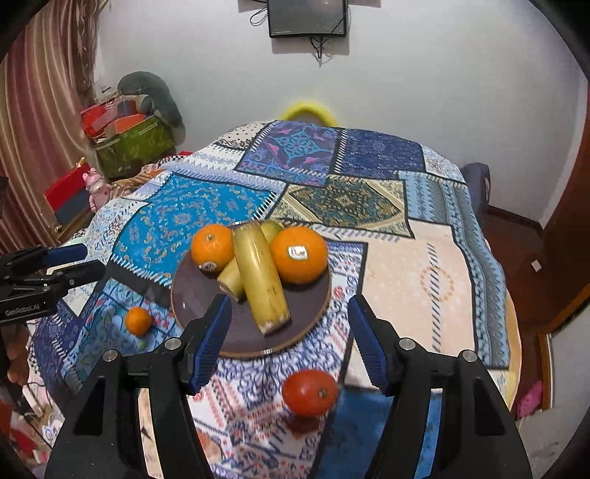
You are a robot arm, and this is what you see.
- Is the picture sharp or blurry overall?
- Mostly sharp and clear.
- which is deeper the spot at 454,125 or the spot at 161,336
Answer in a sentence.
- Of the two, the spot at 454,125 and the spot at 161,336, the farther is the spot at 454,125.
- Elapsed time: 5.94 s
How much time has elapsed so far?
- 5.94 s have elapsed.
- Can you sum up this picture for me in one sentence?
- Black gripper jaws with blue pads reach toward a table covered in a patchwork-patterned cloth, where a dark plate of fruit sits with a few other round items nearby.
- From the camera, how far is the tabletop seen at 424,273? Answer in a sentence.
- The camera sees the tabletop seen at 424,273 at a depth of 26.9 cm.
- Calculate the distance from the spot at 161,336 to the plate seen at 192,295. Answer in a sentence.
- From the spot at 161,336 to the plate seen at 192,295 it is 6.7 cm.
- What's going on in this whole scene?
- A table with a colorful patchwork-style cloth stands in a room with a pale wall, and a plate of fruit rests on it. Black gripper jaws with blue pads extend in from the bottom, and another similar gripper is visible at the left. Striped curtains and a pile of assorted items fill the left background.
